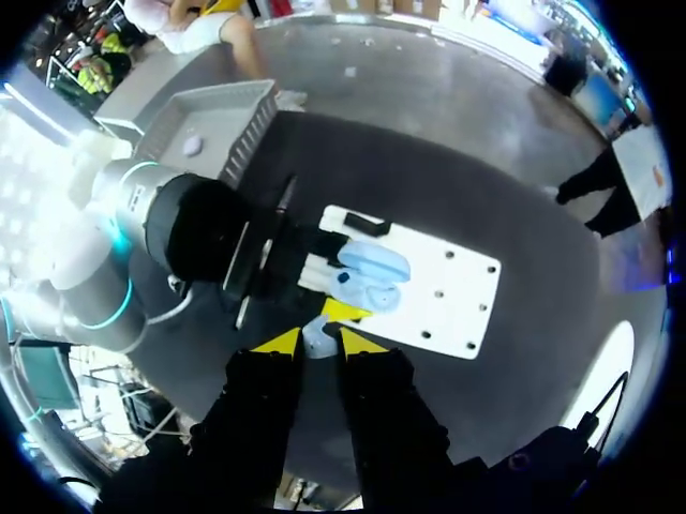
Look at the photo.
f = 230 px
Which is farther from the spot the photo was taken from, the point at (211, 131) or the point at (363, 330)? point at (211, 131)
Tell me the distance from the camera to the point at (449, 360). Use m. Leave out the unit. 0.274
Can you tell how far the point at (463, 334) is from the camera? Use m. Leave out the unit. 0.273
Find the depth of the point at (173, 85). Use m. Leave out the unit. 0.551
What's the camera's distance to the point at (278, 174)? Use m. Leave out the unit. 0.369
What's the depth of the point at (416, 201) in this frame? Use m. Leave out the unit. 0.328
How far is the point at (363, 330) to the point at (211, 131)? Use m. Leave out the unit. 0.517
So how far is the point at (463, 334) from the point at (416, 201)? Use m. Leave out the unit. 0.215
